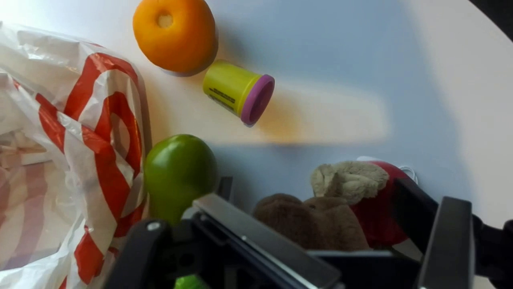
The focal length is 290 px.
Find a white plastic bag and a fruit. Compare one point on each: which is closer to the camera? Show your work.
White plastic bag: at (50, 159), depth ≈ 30.0 cm
Fruit: at (180, 165), depth ≈ 25.4 cm
Comparison: 25.4 < 30.0
Closer to the camera: fruit
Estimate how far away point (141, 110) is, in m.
0.312
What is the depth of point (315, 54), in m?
0.301
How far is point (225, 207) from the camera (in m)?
0.111
